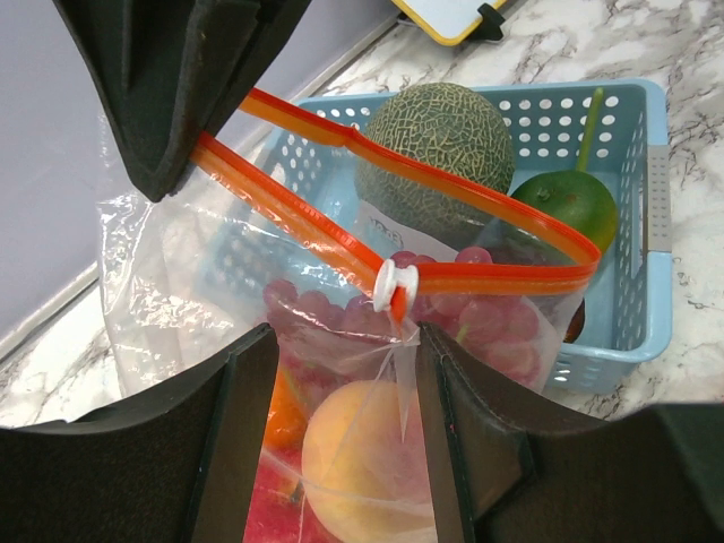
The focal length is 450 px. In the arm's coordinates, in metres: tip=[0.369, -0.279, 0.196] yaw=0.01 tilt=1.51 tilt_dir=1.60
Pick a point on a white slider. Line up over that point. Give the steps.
White slider: pixel (390, 289)
Spot straight below the gripper: (434, 460)
Offset right in the picture ≈ 0.021 m (as if seen from straight overhead; perspective puts the point's pixel left of the landing spot)
Offset up in the picture ≈ 0.001 m
Picture right, in the arm's axes = (cos(yaw), sin(yaw)) = (cos(0.01), sin(0.01)) = (1.000, 0.010)
Picture up, in the arm's axes = (-sin(yaw), cos(yaw)) = (-0.010, 1.000)
Move = offset right · picture right + offset up · picture up = 0.021 · (1.000, 0.010) + 0.001 · (-0.010, 1.000) = (0.021, 0.001) m
New position = tip + move = (0.369, -0.279) + (0.021, 0.001) = (0.390, -0.278) m
Length of the move = √(0.021² + 0.001²) = 0.021 m
Lined up already (within 0.02 m)? 0.021 ≥ 0.02, so no
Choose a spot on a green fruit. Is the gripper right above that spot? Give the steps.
Green fruit: pixel (566, 204)
Spot straight below the gripper: (434, 460)
Offset right in the picture ≈ 0.112 m
Offset up in the picture ≈ 0.136 m
Picture right, in the arm's axes = (cos(yaw), sin(yaw)) = (cos(0.01), sin(0.01)) = (1.000, 0.010)
Picture up, in the arm's axes = (-sin(yaw), cos(yaw)) = (-0.010, 1.000)
Move = offset right · picture right + offset up · picture up = 0.112 · (1.000, 0.010) + 0.136 · (-0.010, 1.000) = (0.111, 0.137) m
New position = tip + move = (0.369, -0.279) + (0.111, 0.137) = (0.480, -0.142) m
Length of the move = √(0.111² + 0.137²) = 0.176 m
Lined up (within 0.02 m)? 0.176 ≥ 0.02, so no
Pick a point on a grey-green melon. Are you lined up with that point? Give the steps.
Grey-green melon: pixel (436, 130)
Spot straight below the gripper: (434, 460)
Offset right in the picture ≈ 0.039 m
Offset up in the picture ≈ 0.167 m
Picture right, in the arm's axes = (cos(yaw), sin(yaw)) = (cos(0.01), sin(0.01)) = (1.000, 0.010)
Picture up, in the arm's axes = (-sin(yaw), cos(yaw)) = (-0.010, 1.000)
Move = offset right · picture right + offset up · picture up = 0.039 · (1.000, 0.010) + 0.167 · (-0.010, 1.000) = (0.037, 0.167) m
New position = tip + move = (0.369, -0.279) + (0.037, 0.167) = (0.406, -0.112) m
Length of the move = √(0.037² + 0.167²) = 0.171 m
Lined up (within 0.02 m)? 0.171 ≥ 0.02, so no
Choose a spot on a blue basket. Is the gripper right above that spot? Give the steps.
Blue basket: pixel (651, 226)
Spot straight below the gripper: (434, 460)
Offset right in the picture ≈ 0.144 m
Offset up in the picture ≈ 0.092 m
Picture right, in the arm's axes = (cos(yaw), sin(yaw)) = (cos(0.01), sin(0.01)) = (1.000, 0.010)
Picture up, in the arm's axes = (-sin(yaw), cos(yaw)) = (-0.010, 1.000)
Move = offset right · picture right + offset up · picture up = 0.144 · (1.000, 0.010) + 0.092 · (-0.010, 1.000) = (0.143, 0.093) m
New position = tip + move = (0.369, -0.279) + (0.143, 0.093) = (0.512, -0.186) m
Length of the move = √(0.143² + 0.093²) = 0.171 m
Lined up (within 0.02 m)? 0.171 ≥ 0.02, so no
